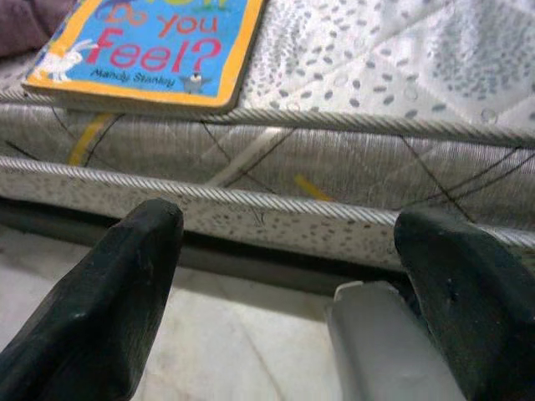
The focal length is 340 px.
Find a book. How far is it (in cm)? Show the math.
Pixel: (151, 43)
Edge pixels: (39, 56), (247, 56)
Span in pixels = 247 - 39 = 208 px
Actual span ≈ 17.2 cm
Depth = focal length · actual span / span in pixels = 340 · 17.2 / 208 = 28.1 cm
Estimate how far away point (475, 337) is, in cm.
6.4
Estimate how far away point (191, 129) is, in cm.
25.6
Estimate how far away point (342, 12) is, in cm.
27.0
